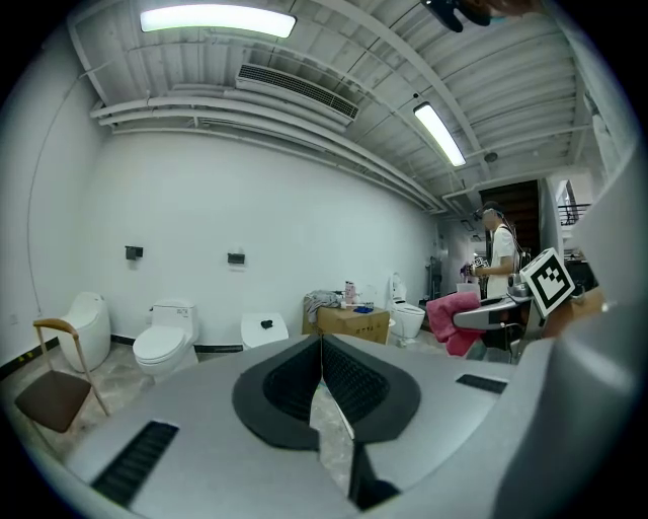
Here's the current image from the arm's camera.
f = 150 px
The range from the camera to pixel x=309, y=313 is 1.45 metres.
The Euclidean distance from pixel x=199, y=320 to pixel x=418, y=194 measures 3.89 metres.
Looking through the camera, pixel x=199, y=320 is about 1.24 metres away.
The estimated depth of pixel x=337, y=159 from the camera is 1.95 metres.
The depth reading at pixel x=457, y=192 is 2.33 metres.
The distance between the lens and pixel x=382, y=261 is 2.44 metres.
